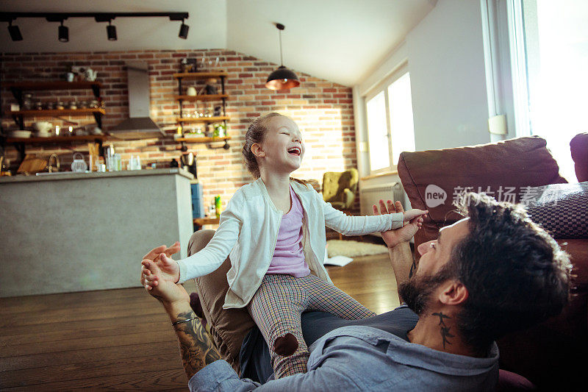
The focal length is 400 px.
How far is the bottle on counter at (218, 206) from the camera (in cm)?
548.0
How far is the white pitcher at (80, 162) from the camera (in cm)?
388.5
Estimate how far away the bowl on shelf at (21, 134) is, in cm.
533.2
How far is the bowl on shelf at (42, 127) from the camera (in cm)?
539.5
